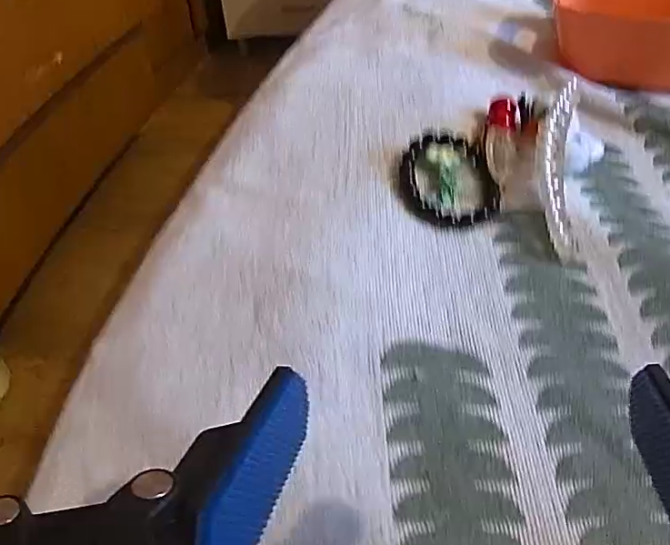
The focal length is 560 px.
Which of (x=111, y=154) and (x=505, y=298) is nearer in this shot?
(x=505, y=298)

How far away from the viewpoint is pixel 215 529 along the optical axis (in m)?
0.07

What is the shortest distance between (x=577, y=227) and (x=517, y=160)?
0.162 ft

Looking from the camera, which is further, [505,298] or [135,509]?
[505,298]

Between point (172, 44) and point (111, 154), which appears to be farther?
point (172, 44)

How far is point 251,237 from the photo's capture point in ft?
1.01

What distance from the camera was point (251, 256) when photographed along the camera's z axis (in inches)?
11.70

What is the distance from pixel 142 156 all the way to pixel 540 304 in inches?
46.00

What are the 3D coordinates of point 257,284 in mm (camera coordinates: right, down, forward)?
(-39, 6, 279)

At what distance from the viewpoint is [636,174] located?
315 mm

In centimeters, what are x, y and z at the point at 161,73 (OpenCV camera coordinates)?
(-48.1, -50.9, 138.3)

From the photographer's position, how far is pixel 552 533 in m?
0.17

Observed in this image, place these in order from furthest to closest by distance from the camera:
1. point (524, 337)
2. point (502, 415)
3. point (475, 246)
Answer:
point (475, 246)
point (524, 337)
point (502, 415)

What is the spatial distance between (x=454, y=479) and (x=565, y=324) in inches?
3.66

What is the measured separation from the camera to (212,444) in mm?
92

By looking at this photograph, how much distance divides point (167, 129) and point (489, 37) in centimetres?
103.0

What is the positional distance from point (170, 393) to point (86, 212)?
3.241 ft

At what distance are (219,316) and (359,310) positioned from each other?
0.07 meters

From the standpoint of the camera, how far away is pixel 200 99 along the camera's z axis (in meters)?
1.40

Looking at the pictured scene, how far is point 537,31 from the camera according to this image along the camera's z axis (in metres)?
0.46

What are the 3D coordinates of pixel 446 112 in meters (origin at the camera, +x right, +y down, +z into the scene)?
(0.073, -0.108, 0.362)

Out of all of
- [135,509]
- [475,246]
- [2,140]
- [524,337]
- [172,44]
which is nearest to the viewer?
[135,509]

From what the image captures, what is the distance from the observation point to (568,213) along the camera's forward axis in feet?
0.94
